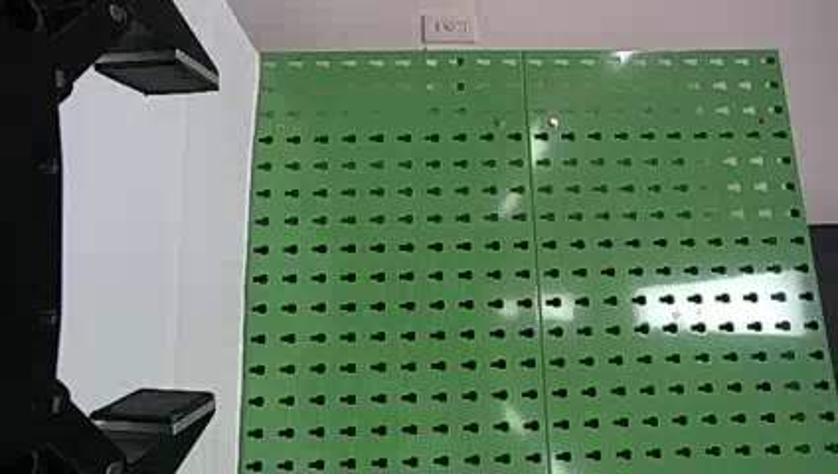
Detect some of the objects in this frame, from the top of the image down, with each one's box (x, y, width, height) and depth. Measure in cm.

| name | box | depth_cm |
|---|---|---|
| white wall outlet | [423, 16, 55, 27] | 91.0 |
| green metal pegboard | [241, 51, 597, 423] | 74.3 |

